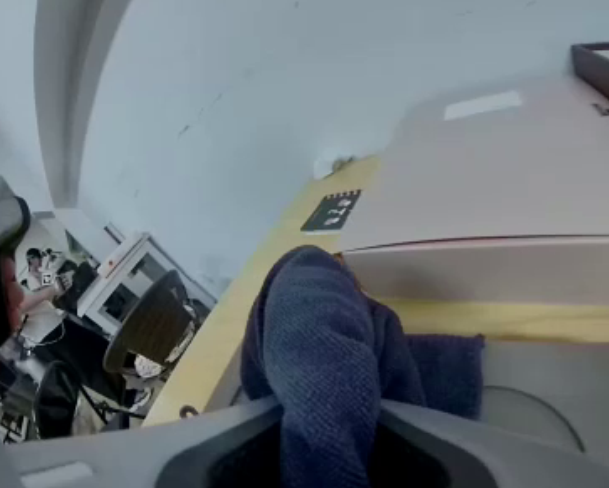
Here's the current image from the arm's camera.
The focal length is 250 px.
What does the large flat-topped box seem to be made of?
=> It seems to be made of cardboard.
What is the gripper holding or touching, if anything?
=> A dark blue cloth
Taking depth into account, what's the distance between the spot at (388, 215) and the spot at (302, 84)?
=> 37.3 cm
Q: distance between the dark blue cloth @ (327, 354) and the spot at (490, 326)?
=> 12.6 cm
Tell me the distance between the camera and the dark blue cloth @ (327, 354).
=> 8.5 cm
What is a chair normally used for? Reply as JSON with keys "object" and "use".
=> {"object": "chair", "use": "sitting on"}
